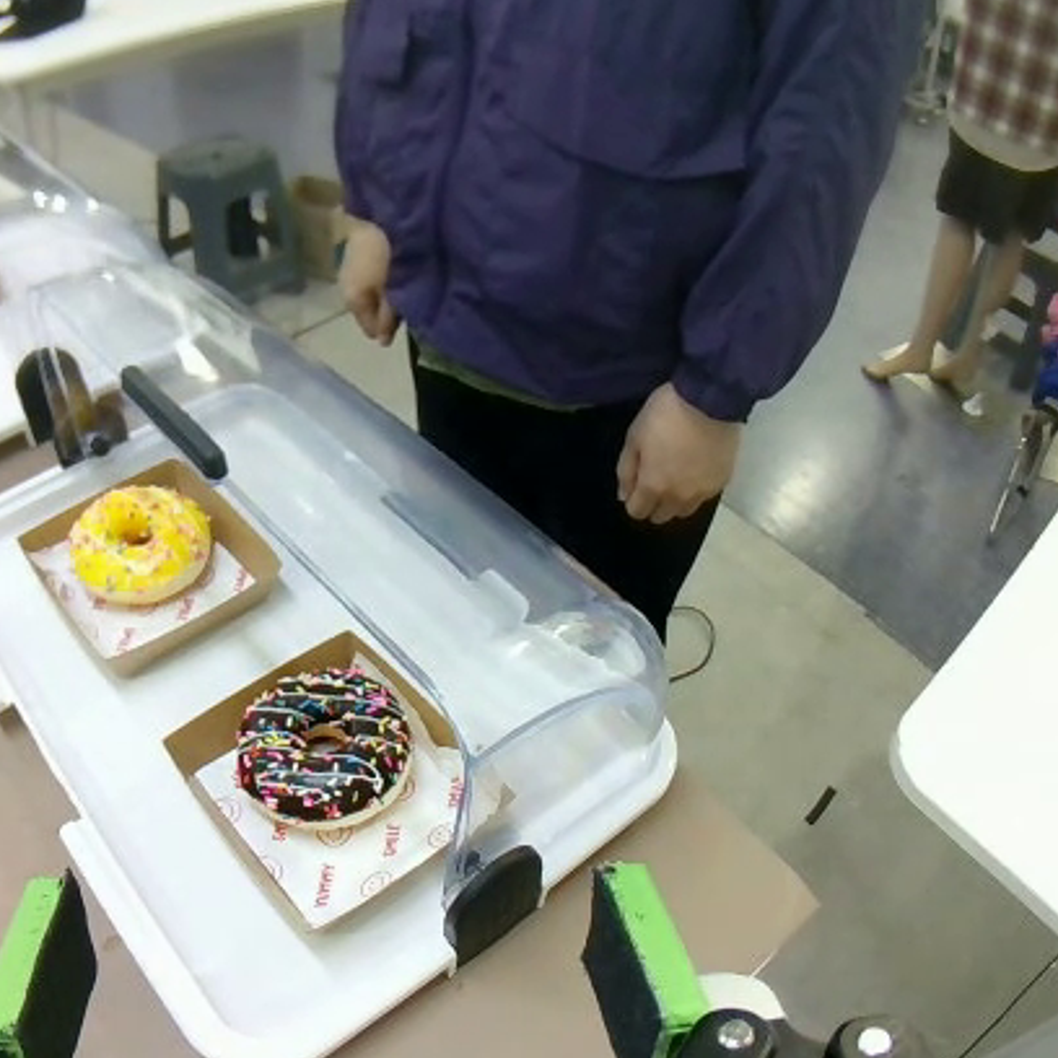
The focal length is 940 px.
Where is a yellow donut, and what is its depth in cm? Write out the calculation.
Pixel: (141, 543)
Opposite edges: (71, 545), (211, 545)
Size in the image = 211 - 71 = 140 px
Physical size ≈ 9.3 cm
Depth = focal length × physical size / size in the image = 940 × 9.3 / 140 = 62.4 cm
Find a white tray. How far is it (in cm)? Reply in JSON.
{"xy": [260, 991], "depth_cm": 42.9}
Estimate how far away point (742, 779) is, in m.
1.523
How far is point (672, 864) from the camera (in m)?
0.479
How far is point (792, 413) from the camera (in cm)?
220.8
